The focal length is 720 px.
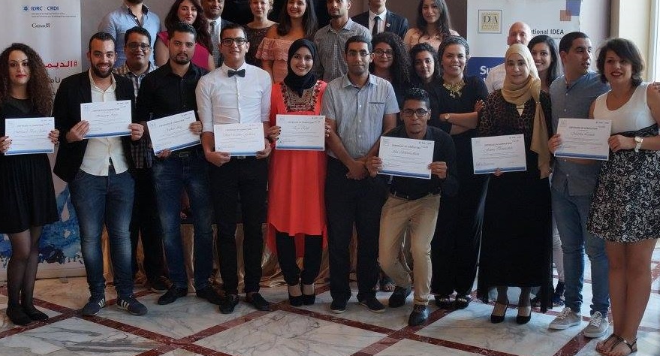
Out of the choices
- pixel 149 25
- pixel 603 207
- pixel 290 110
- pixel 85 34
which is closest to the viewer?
pixel 603 207

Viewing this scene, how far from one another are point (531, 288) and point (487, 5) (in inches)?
105

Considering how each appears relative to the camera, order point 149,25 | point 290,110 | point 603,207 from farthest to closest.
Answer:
point 149,25 → point 290,110 → point 603,207

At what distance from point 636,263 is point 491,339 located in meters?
0.83

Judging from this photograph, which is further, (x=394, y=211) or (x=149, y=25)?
(x=149, y=25)

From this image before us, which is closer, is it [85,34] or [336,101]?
[336,101]

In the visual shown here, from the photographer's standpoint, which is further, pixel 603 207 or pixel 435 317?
pixel 435 317

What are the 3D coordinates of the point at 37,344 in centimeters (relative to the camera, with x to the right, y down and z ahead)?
(-154, 88, 377)

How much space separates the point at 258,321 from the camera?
4128 millimetres

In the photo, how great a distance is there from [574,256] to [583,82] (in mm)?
938

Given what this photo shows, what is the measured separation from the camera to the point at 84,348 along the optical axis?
12.2 ft

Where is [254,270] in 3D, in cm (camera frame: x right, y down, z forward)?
(-46, 56, 435)

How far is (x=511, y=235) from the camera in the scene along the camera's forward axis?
13.1 feet

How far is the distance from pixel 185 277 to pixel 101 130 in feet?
3.80

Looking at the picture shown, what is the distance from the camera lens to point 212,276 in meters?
4.93

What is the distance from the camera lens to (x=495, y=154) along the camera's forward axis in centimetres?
381

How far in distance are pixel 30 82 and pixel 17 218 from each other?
0.74 metres

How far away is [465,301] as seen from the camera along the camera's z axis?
4.36 metres

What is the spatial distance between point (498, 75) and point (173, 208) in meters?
2.34

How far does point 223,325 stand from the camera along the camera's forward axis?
4.05 m

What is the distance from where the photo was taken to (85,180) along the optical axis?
3.97 m

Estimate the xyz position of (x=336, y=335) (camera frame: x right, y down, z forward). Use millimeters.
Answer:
(32, 849, 3901)

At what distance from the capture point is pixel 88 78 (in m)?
4.00
